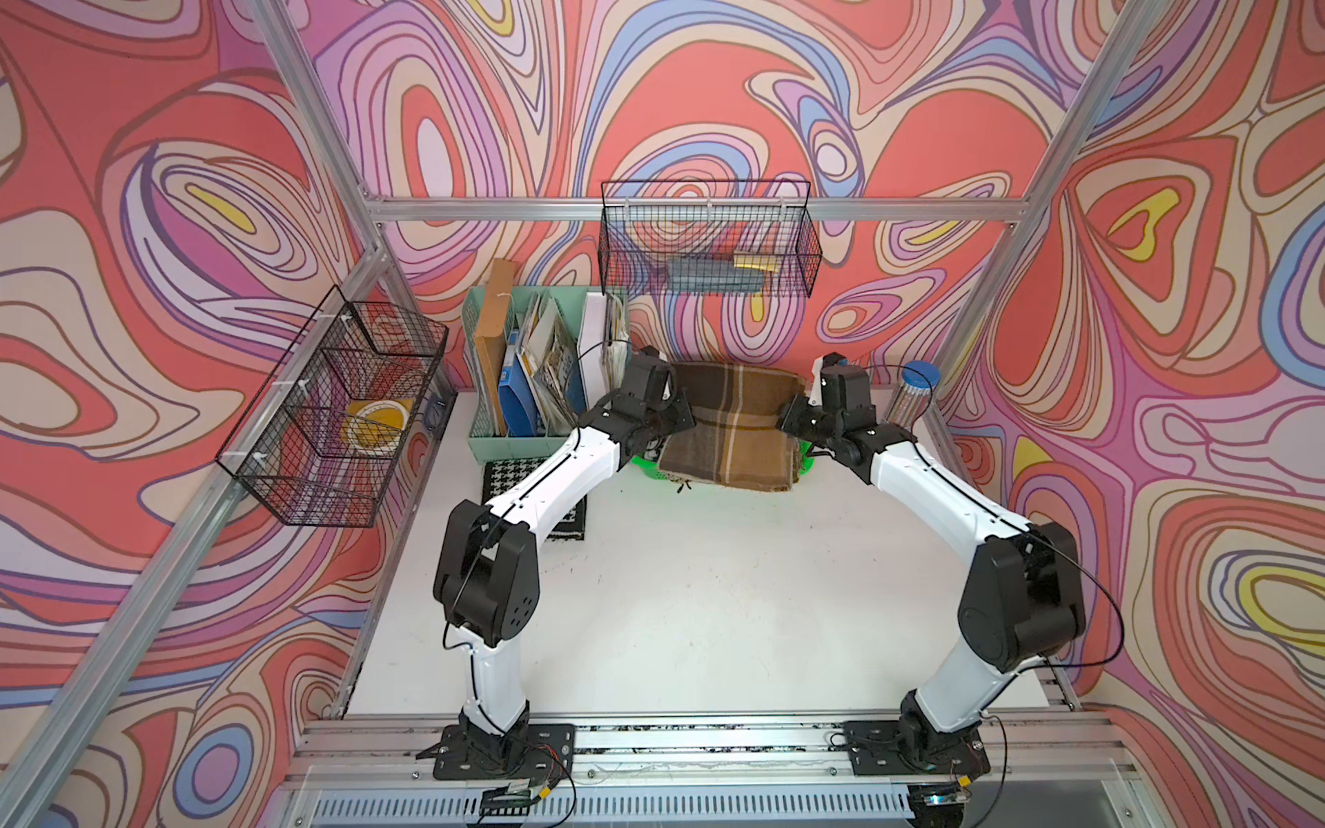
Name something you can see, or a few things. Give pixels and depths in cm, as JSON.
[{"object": "aluminium base rail", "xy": [720, 769], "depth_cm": 74.0}, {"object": "brown cardboard folder", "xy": [491, 340], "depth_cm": 84.7}, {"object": "blue folder", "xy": [520, 414], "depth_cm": 98.0}]
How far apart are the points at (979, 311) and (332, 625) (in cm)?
136.2
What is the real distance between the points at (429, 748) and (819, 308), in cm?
105.9
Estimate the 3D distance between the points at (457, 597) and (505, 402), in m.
0.506
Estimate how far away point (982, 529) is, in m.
0.498
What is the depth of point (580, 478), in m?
0.581
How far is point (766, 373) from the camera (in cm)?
90.6
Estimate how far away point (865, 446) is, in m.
0.639
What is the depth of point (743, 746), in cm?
76.7
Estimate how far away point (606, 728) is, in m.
0.779
